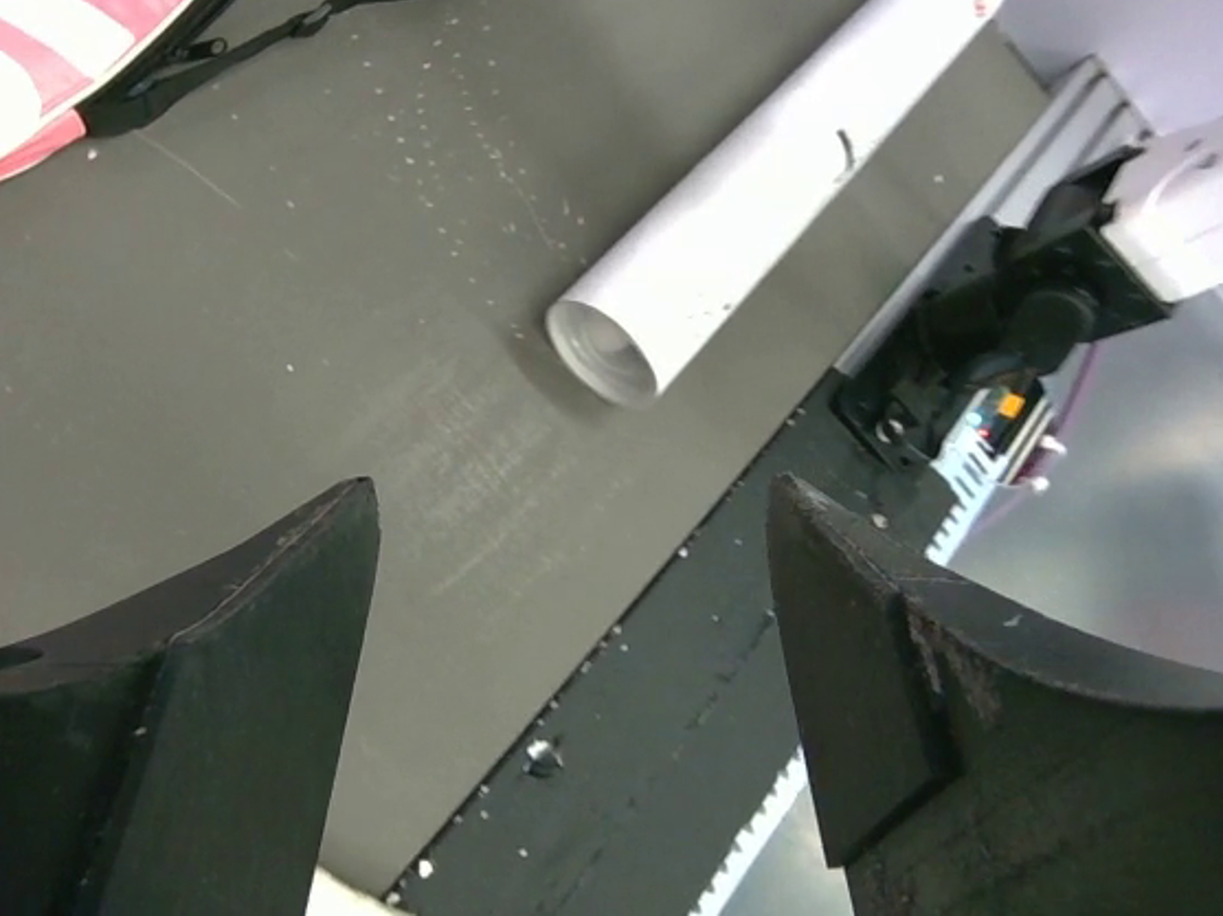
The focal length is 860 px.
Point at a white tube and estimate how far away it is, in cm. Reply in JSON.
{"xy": [642, 313], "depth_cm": 38.7}
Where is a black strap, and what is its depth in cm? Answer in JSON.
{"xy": [148, 102], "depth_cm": 36.9}
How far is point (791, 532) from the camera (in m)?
0.130
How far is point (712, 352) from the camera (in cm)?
47.3
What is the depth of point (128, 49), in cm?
36.3
